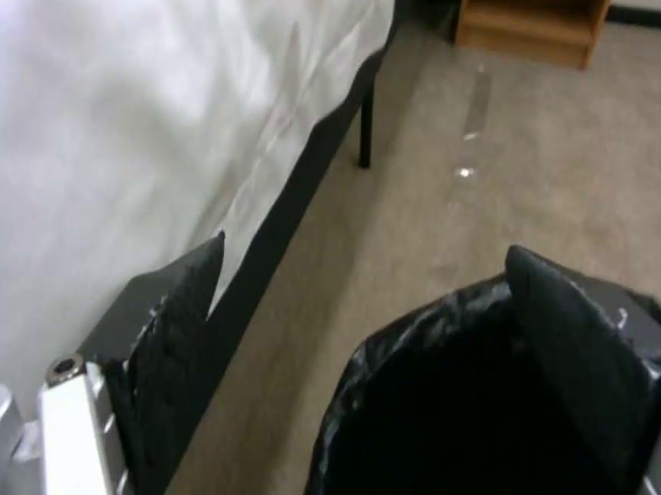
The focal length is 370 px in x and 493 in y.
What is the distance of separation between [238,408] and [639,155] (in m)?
0.987

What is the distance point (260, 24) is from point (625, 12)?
1.672 meters

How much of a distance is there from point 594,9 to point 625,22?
1.114 feet

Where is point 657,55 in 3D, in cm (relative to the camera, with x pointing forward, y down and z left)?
(118.7, -46.3, -105.1)

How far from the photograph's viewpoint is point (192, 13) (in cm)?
13.8

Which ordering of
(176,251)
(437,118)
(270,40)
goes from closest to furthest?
(176,251) → (270,40) → (437,118)

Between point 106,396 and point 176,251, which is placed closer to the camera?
point 106,396

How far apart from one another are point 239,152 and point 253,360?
41.2 cm

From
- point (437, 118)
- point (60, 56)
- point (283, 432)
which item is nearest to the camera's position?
point (60, 56)

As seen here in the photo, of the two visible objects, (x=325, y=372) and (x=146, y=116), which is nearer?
(x=146, y=116)

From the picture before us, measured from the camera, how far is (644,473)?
81mm

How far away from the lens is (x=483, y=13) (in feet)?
3.979

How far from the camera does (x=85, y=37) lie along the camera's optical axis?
10.0cm

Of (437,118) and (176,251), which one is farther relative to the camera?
(437,118)

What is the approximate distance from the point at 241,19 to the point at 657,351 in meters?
0.172

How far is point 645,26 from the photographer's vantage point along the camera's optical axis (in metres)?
1.325

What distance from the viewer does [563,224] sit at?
73.3 centimetres

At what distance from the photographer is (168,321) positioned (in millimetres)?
99

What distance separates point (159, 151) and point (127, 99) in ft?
0.060

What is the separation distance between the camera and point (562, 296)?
4.14 inches

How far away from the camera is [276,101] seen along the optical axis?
228 millimetres

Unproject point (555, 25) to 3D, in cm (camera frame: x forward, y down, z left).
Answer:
(115.3, -51.7, -70.0)

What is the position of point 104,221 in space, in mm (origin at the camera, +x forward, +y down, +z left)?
(113, -6, 69)
